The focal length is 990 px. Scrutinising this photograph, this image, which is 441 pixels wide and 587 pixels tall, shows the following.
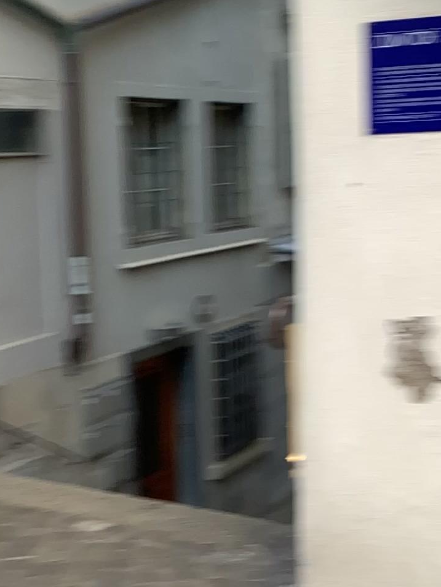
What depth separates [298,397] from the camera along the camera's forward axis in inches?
106

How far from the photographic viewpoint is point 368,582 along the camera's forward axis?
264 cm

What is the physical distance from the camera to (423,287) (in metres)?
2.50

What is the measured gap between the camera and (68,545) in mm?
3336

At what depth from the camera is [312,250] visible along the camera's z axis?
2605 millimetres

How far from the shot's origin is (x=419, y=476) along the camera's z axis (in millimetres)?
2552

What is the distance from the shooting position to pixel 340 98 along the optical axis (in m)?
2.51

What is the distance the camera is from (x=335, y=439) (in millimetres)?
2636

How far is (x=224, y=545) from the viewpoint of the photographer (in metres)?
3.31
